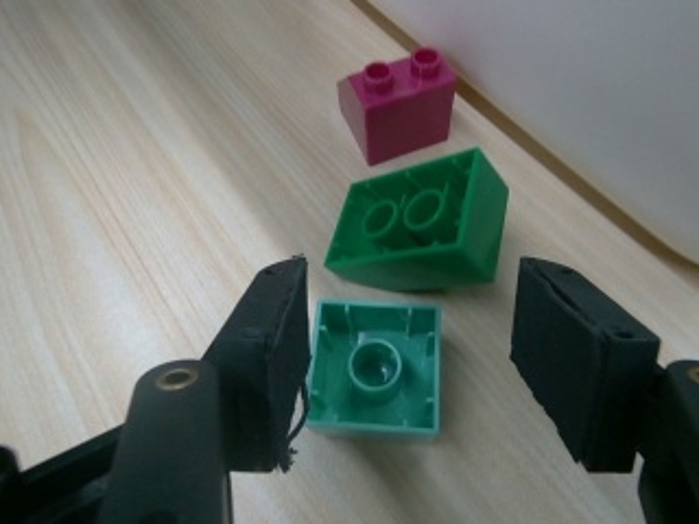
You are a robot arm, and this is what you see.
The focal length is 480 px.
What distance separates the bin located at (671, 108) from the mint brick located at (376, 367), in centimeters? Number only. 10
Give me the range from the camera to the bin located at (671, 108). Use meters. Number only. 0.11
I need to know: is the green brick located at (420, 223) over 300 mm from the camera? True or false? false
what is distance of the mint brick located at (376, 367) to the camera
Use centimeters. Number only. 12
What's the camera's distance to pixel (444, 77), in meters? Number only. 0.15
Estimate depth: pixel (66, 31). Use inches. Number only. 9
